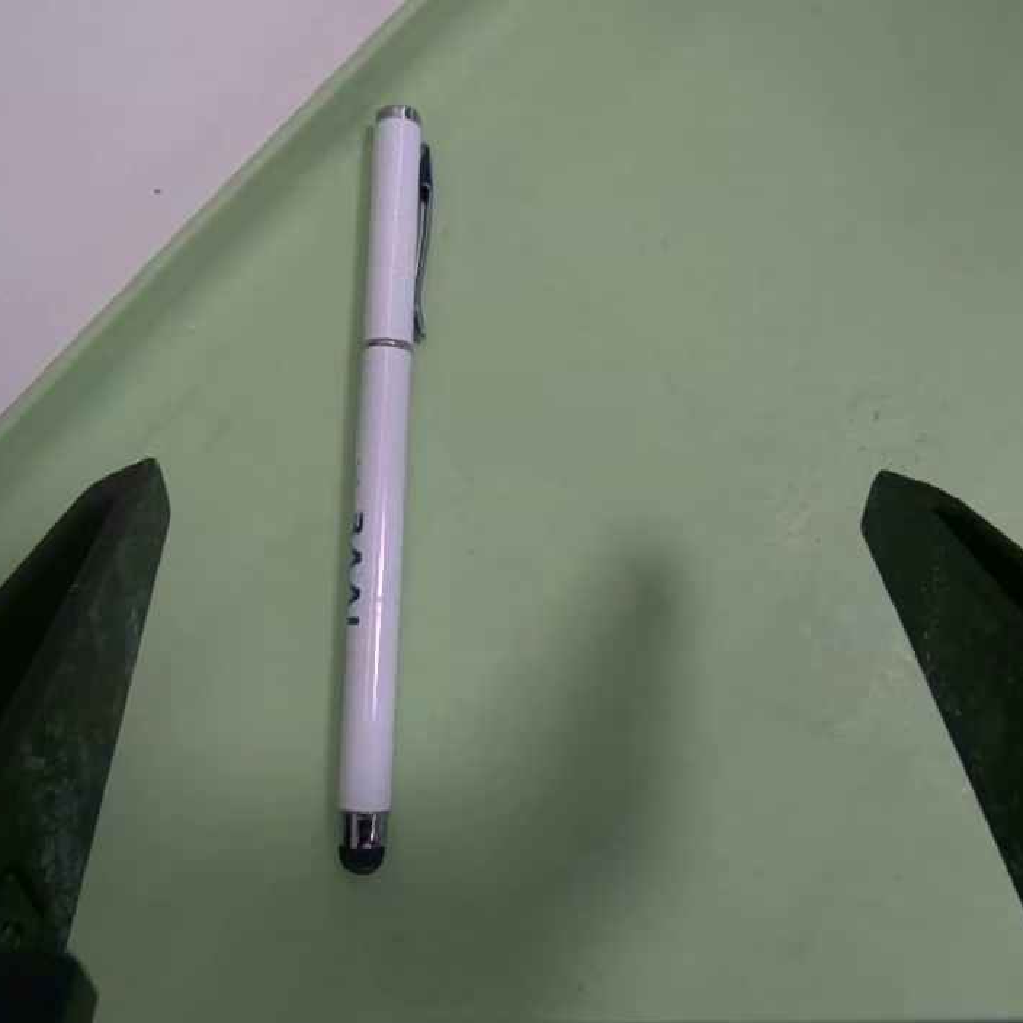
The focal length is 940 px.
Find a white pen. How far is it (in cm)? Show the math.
Pixel: (401, 154)
Opposite edges: (361, 874), (406, 106)
Apparent span = sqrt((406 - 361)^2 + (874 - 106)^2) = 769 px
Actual span: about 14.0 cm
Depth = focal length * actual span / apparent span = 940 * 14.0 / 769 = 17.1 cm
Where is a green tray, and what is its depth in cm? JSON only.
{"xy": [945, 241], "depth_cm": 17.8}
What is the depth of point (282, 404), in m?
0.179
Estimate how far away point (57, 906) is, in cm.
8.3
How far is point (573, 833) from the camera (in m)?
0.163
